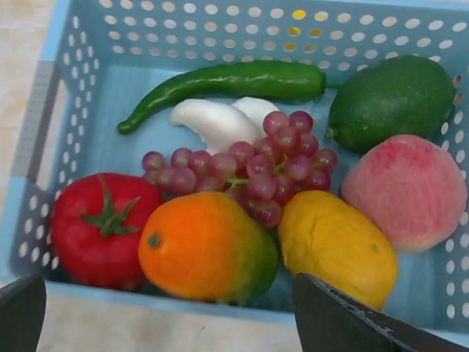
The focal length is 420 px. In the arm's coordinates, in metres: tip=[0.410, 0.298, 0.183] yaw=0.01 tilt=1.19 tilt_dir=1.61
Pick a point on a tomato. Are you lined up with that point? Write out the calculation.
Tomato: at (99, 226)
Spot straight below the gripper: (180, 308)
Error right in the image ≈ -0.050 m
Error up in the image ≈ 0.052 m
Image right, in the arm's axes = (cos(yaw), sin(yaw)) = (cos(0.01), sin(0.01)) = (1.000, 0.010)
Image up, in the arm's axes = (-sin(yaw), cos(yaw)) = (-0.010, 1.000)
Move = error right × image right + error up × image up = -0.050 × (1.000, 0.010) + 0.052 × (-0.010, 1.000) = (-0.051, 0.051) m
Target = tip + move = (0.410, 0.298) + (-0.051, 0.051) = (0.359, 0.349) m
Distance to move = √((-0.051)² + 0.051²) = 0.072 m
Lined up (within 0.02 m)? 0.072 ≥ 0.02, so no
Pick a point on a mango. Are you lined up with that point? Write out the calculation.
Mango: at (337, 246)
Spot straight below the gripper: (180, 308)
Error right in the image ≈ 0.090 m
Error up in the image ≈ 0.036 m
Image right, in the arm's axes = (cos(yaw), sin(yaw)) = (cos(0.01), sin(0.01)) = (1.000, 0.010)
Image up, in the arm's axes = (-sin(yaw), cos(yaw)) = (-0.010, 1.000)
Move = error right × image right + error up × image up = 0.090 × (1.000, 0.010) + 0.036 × (-0.010, 1.000) = (0.090, 0.037) m
Target = tip + move = (0.410, 0.298) + (0.090, 0.037) = (0.500, 0.335) m
Distance to move = √(0.090² + 0.037²) = 0.097 m
Lined up (within 0.02 m)? 0.097 ≥ 0.02, so no
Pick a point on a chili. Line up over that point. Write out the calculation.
Chili: at (233, 82)
Spot straight below the gripper: (180, 308)
Error right in the image ≈ 0.038 m
Error up in the image ≈ 0.177 m
Image right, in the arm's axes = (cos(yaw), sin(yaw)) = (cos(0.01), sin(0.01)) = (1.000, 0.010)
Image up, in the arm's axes = (-sin(yaw), cos(yaw)) = (-0.010, 1.000)
Move = error right × image right + error up × image up = 0.038 × (1.000, 0.010) + 0.177 × (-0.010, 1.000) = (0.036, 0.177) m
Target = tip + move = (0.410, 0.298) + (0.036, 0.177) = (0.446, 0.475) m
Distance to move = √(0.036² + 0.177²) = 0.181 m
Already lined up (within 0.02 m)? 0.181 ≥ 0.02, so no
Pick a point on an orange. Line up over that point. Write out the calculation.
Orange: at (203, 246)
Spot straight below the gripper: (180, 308)
Error right in the image ≈ 0.012 m
Error up in the image ≈ 0.027 m
Image right, in the arm's axes = (cos(yaw), sin(yaw)) = (cos(0.01), sin(0.01)) = (1.000, 0.010)
Image up, in the arm's axes = (-sin(yaw), cos(yaw)) = (-0.010, 1.000)
Move = error right × image right + error up × image up = 0.012 × (1.000, 0.010) + 0.027 × (-0.010, 1.000) = (0.012, 0.027) m
Target = tip + move = (0.410, 0.298) + (0.012, 0.027) = (0.422, 0.325) m
Distance to move = √(0.012² + 0.027²) = 0.030 m
Already lined up (within 0.02 m)? 0.030 ≥ 0.02, so no
